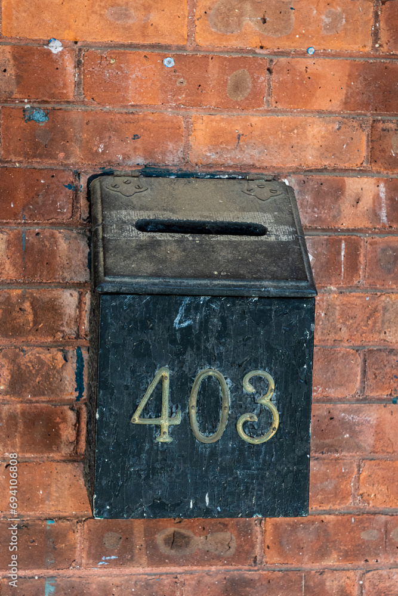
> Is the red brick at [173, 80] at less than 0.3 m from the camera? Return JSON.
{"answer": false}
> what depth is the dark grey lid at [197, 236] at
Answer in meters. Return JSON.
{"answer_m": 0.688}
